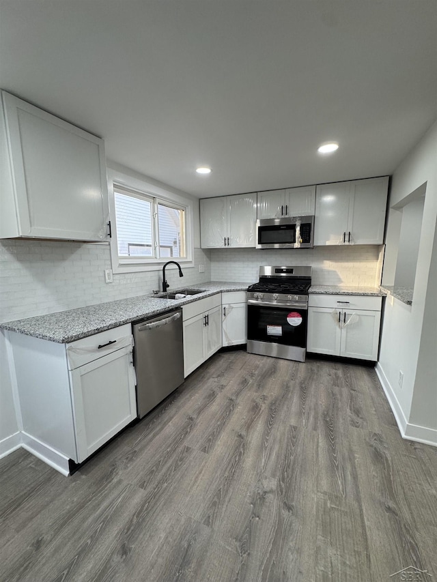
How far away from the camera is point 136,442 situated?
1.79 metres

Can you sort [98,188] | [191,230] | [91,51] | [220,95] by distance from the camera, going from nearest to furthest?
[91,51] < [220,95] < [98,188] < [191,230]

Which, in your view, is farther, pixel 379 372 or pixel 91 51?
pixel 379 372

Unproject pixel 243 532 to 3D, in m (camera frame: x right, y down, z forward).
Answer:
(0.13, 1.21, 1.19)

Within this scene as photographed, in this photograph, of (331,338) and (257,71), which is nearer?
(257,71)

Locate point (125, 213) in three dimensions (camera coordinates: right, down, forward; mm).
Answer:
(-1029, -865, 2625)

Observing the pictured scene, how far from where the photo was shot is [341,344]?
3012 millimetres

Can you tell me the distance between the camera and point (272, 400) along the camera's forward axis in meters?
2.27

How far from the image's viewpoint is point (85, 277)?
6.98 feet

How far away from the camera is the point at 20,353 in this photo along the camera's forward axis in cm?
162

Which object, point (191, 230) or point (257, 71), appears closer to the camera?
point (257, 71)

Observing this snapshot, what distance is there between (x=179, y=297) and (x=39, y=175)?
171 centimetres

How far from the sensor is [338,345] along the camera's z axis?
9.93 feet

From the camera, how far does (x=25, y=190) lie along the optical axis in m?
1.45

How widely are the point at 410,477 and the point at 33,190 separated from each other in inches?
117

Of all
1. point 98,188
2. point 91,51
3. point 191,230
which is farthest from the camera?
point 191,230

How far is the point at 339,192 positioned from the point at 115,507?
3698mm

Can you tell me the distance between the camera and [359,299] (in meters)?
2.86

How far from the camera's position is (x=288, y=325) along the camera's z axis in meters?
3.14

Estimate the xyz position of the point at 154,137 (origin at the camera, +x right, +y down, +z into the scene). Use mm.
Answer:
(-509, -1225, 1883)

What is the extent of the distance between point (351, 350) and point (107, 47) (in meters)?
3.44

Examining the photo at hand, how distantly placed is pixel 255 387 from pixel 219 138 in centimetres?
237

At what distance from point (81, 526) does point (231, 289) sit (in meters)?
2.59
